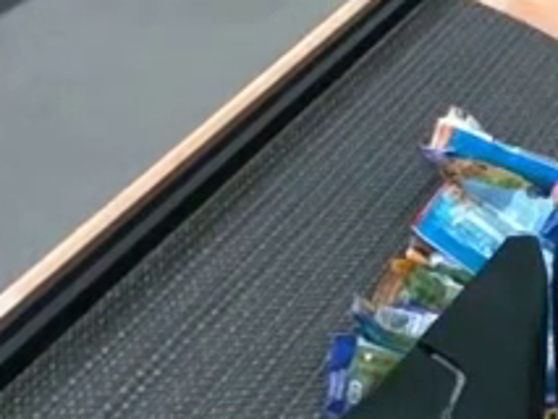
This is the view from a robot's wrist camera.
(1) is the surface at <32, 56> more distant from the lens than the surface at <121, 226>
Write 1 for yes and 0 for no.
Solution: 1
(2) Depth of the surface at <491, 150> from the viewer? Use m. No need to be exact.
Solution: 0.50 m
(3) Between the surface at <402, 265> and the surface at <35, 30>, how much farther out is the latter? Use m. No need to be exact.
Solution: 1.36 m
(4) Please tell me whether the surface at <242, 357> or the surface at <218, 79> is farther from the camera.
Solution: The surface at <218, 79>
